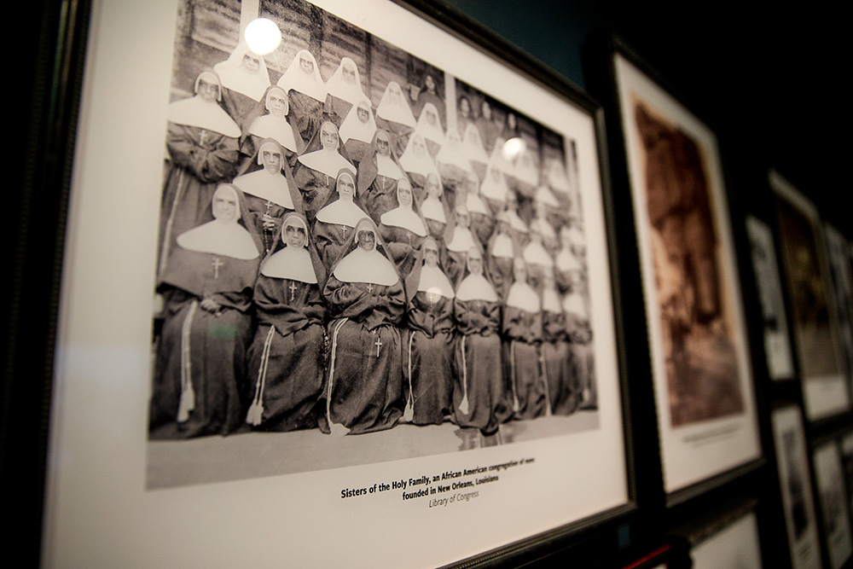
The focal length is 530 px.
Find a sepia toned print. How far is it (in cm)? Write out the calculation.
Position in the image: (686, 273)
Opposite edges: (647, 104), (709, 419)
Size in pixels = √((709 - 647)² + (419 - 104)²) = 321 px
Real size ≈ 35.3 cm
Depth = focal length × real size / size in pixels = 530 × 35.3 / 321 = 58.3 cm
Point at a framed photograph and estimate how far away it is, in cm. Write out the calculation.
Position in the image: (687, 283)
Opposite edges: (626, 48), (718, 474)
Size in pixels = √((718 - 626)² + (474 - 48)²) = 436 px
Real size ≈ 47.6 cm
Depth = focal length × real size / size in pixels = 530 × 47.6 / 436 = 57.9 cm
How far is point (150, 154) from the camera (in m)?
0.274
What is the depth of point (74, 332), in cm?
24.8
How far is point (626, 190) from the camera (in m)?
0.523
